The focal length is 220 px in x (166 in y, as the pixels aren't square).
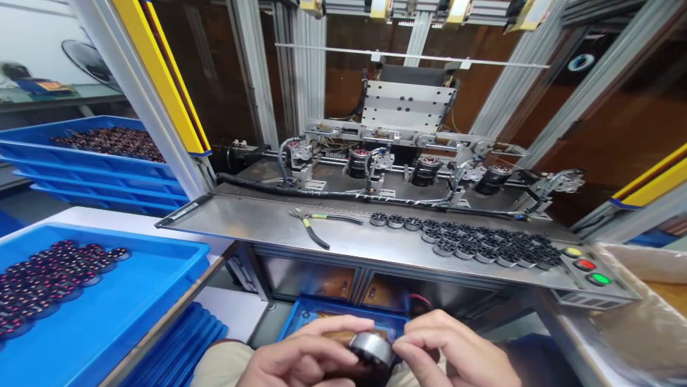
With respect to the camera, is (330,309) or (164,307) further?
(330,309)

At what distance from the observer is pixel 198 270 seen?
429mm

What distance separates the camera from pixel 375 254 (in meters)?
0.370

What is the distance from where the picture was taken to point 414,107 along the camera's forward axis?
2.346ft

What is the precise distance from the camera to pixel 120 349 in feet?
0.947

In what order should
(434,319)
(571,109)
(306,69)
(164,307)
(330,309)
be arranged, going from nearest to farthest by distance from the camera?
(434,319), (164,307), (571,109), (330,309), (306,69)

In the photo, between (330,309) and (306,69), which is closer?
(330,309)

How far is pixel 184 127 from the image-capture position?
42.3cm

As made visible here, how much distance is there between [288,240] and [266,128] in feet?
2.159

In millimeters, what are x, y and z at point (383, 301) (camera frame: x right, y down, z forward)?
(222, 808, 1139)

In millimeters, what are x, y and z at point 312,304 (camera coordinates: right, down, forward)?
(-147, 702, 966)

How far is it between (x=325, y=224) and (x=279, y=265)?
65.0 cm

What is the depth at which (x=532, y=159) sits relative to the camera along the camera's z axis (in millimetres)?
784

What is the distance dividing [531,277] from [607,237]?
22.7 centimetres

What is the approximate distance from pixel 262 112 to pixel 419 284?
3.856ft

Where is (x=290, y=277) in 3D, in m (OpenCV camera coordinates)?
(-0.263, 0.559, 1.036)

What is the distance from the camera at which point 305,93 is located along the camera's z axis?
45.14 inches

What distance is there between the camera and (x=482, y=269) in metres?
0.365

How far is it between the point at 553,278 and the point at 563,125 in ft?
2.215

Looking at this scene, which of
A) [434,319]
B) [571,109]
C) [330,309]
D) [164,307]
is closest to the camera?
[434,319]

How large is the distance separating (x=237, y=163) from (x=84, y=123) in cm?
66.5

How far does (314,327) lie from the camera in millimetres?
175
